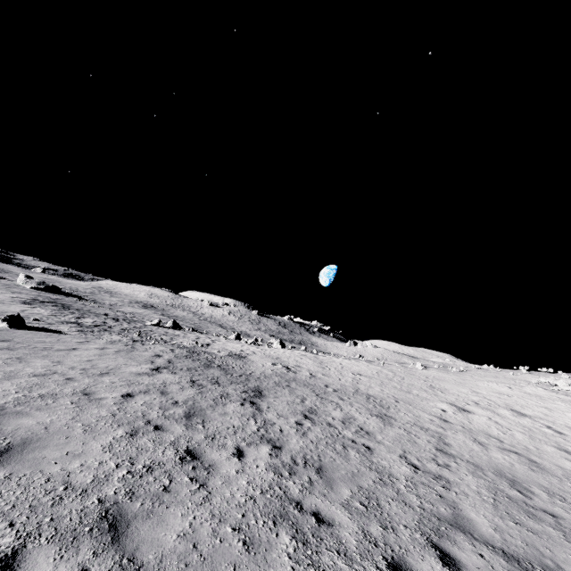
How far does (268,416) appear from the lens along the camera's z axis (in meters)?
9.26

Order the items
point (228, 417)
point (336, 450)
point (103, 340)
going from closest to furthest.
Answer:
point (336, 450)
point (228, 417)
point (103, 340)

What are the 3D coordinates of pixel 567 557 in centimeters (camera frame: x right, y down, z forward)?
(505, 486, 511)

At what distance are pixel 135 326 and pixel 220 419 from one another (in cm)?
2927

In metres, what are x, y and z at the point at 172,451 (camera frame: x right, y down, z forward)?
(-2.33, 3.41, 5.89)

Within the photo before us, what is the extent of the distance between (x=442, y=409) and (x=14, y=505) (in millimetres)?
16067

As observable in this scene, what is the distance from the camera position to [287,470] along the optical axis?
6.11m

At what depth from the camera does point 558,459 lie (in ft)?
32.4

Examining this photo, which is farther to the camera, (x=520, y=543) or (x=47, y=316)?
(x=47, y=316)

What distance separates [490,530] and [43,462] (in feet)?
26.6

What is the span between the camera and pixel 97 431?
19.7 ft

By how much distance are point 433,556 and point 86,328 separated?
24.1 meters

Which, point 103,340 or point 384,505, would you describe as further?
point 103,340

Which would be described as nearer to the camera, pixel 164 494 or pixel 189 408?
pixel 164 494

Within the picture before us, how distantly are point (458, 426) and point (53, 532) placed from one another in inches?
531

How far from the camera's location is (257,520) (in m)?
4.47

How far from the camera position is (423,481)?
6.92 metres

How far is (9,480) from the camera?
4.10 metres

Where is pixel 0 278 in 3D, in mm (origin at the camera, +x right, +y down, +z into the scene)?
(-56786, -1333, 56875)

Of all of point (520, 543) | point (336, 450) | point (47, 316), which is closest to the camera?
point (520, 543)

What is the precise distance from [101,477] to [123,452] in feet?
2.75

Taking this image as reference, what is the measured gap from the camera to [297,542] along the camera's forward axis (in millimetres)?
4188

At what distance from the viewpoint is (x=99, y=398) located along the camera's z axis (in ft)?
25.4
